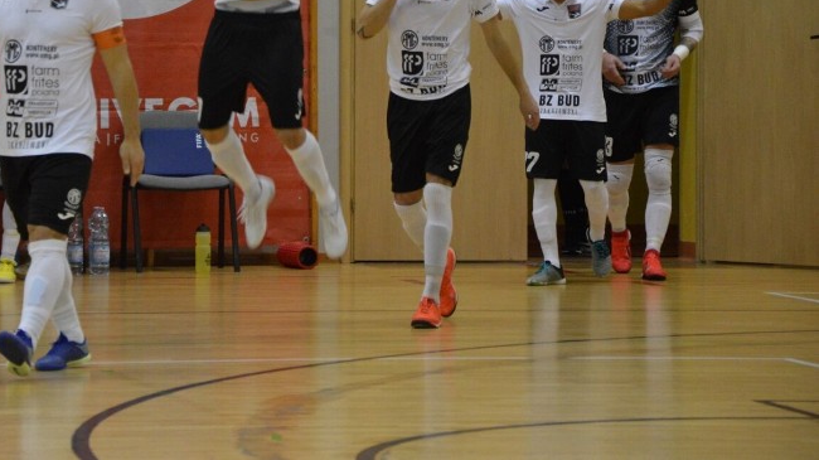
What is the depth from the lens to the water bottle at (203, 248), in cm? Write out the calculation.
Opposite edges: (203, 224), (203, 272)
Actual size parallel to the image plane ≈ 33.9 cm
Size in pixels = 272 − 224 = 48 px
Focal length ≈ 2740 px
Distance = focal length × actual size / size in pixels = 2740 × 33.9 / 48 = 1935.1 cm
